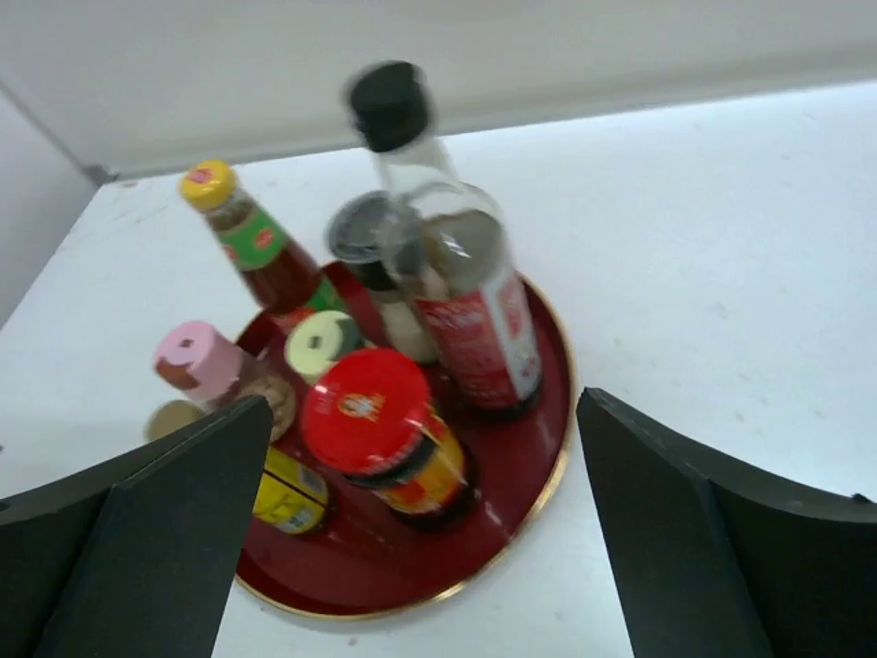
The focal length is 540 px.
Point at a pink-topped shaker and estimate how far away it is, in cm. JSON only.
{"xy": [196, 359], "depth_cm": 35.3}
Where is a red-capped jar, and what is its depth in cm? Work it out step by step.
Location: (373, 425)
Edge pixels: (342, 472), (436, 416)
Apparent size = sqrt((436 - 342)**2 + (472 - 416)**2) = 109 px
Physical size ~ 5.2 cm
Distance from the camera = focal length * physical size / apparent size = 540 * 5.2 / 109 = 25.8 cm
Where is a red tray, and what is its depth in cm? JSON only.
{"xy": [366, 568], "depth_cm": 35.5}
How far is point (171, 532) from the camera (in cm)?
9.5
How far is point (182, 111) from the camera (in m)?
0.674
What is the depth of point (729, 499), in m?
0.073
